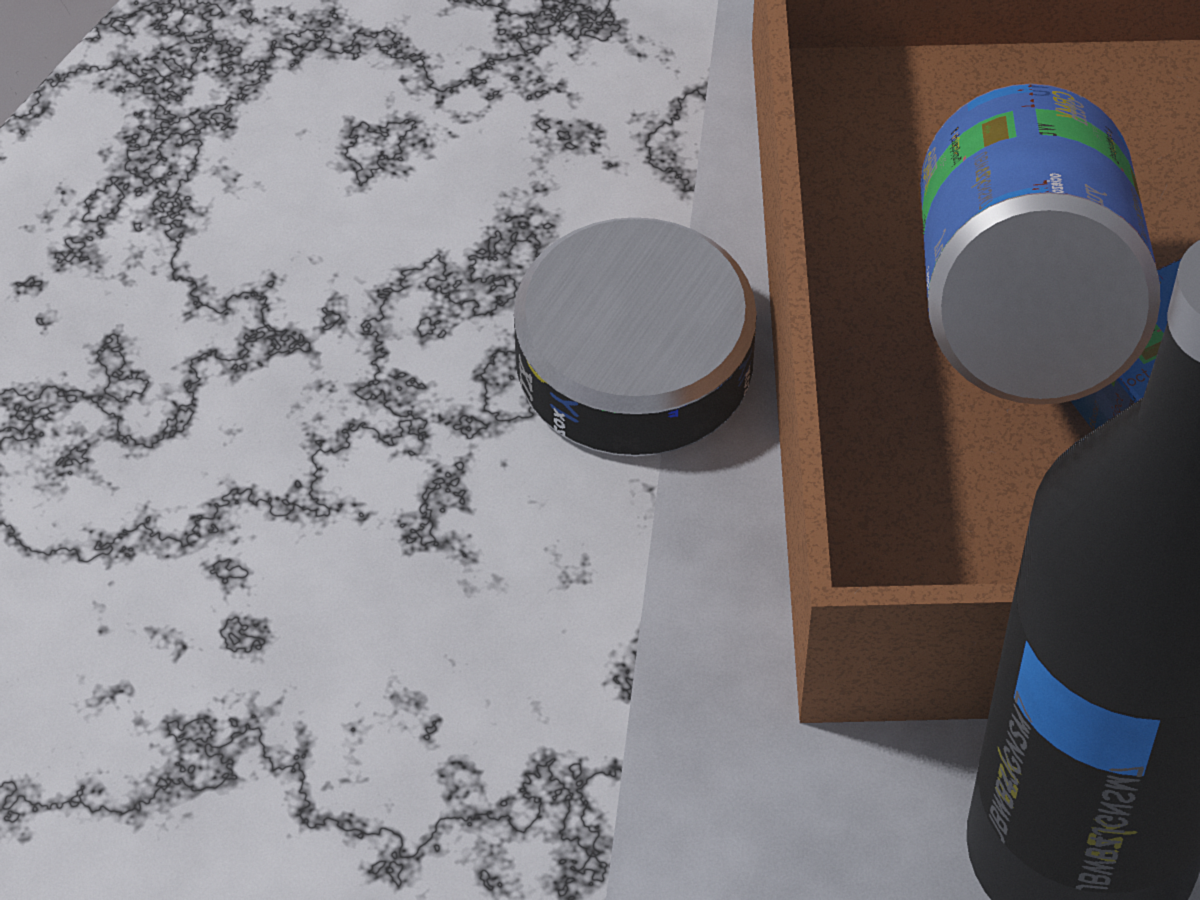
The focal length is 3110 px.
**Question:** What distance separates the can at [634, 336] from the camera?
A) 86 in B) 42 in
**Answer:** B

**Question:** Give the depth of the point at [1102, 154] relative to the camera.
A) 40 in B) 21 in
**Answer:** A

**Question:** i need the depth for the point at [682, 434]
A) 25 in B) 43 in
**Answer:** B

**Question:** depth from camera for the point at [837, 498]
A) 42 in B) 107 in C) 67 in D) 169 in
**Answer:** A

